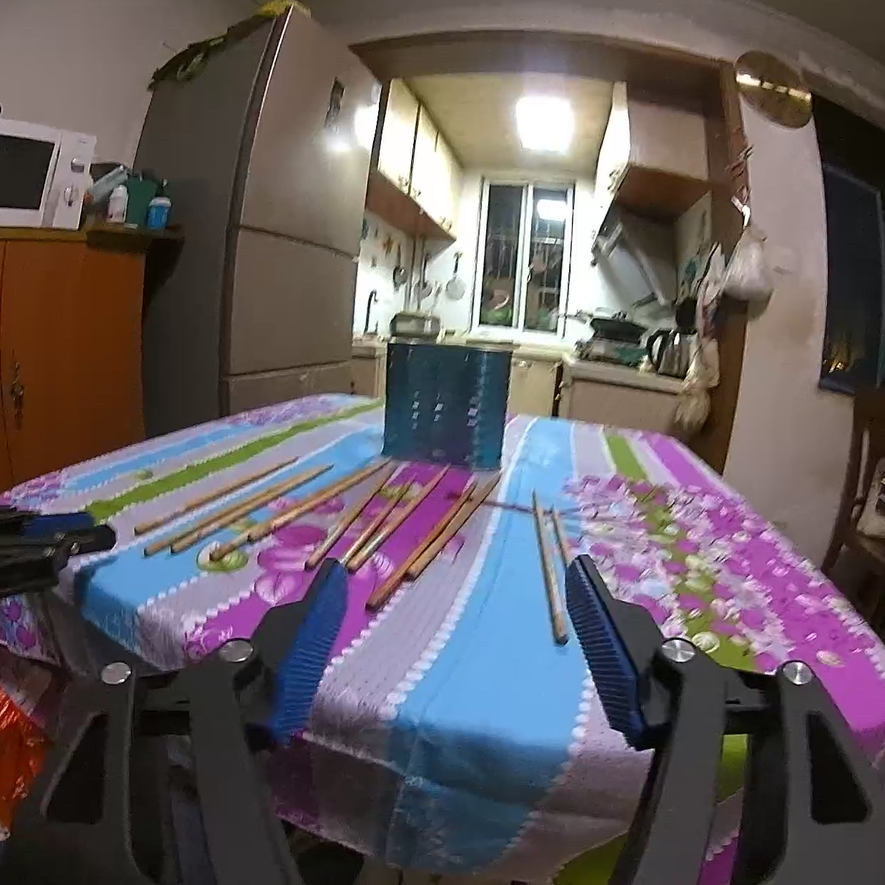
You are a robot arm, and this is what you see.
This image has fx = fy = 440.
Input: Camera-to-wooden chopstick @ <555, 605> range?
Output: Somewhere near 24.5 centimetres.
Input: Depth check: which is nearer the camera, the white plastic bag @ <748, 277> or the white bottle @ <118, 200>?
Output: The white bottle, by the look of it.
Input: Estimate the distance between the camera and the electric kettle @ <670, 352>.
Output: It's about 165.3 centimetres away.
